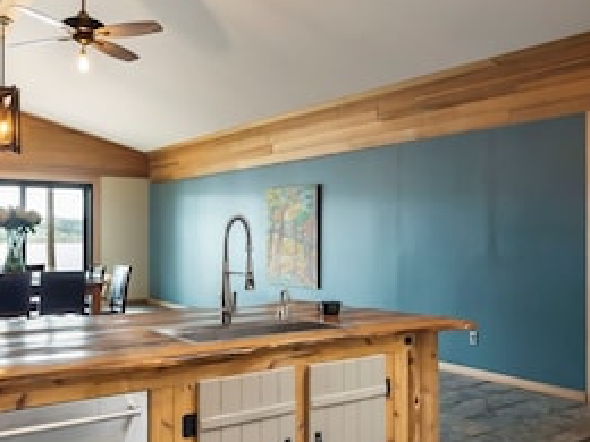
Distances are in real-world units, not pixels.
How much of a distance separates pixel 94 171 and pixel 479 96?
24.0 ft

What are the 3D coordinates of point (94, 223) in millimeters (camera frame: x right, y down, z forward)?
(-3513, 54, 10679)

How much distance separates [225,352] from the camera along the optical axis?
2.14 m

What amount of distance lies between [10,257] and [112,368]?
4916 mm

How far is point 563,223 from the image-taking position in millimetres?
4842

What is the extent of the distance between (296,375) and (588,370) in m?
3.21

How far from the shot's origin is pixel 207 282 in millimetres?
9452

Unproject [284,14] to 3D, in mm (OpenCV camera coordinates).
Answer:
(-90, -1722, 5179)

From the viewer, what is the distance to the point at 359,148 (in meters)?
6.80

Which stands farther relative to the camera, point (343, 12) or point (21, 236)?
point (21, 236)

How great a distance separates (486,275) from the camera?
538 cm

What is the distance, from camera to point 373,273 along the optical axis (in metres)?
6.56

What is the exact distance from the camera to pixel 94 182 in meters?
10.7

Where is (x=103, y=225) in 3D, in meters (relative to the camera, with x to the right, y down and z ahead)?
(-3.36, 0.09, 10.70)

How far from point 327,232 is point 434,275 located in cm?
171

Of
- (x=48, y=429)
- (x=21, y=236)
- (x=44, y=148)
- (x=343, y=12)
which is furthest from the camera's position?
(x=44, y=148)

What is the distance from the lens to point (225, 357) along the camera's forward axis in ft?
7.12

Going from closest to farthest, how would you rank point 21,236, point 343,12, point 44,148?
point 343,12, point 21,236, point 44,148

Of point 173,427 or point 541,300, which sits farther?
point 541,300

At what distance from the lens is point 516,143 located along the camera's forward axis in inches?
204

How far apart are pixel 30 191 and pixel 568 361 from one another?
8.66 metres

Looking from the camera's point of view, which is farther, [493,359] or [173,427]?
[493,359]

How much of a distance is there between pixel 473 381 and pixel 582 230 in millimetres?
1582
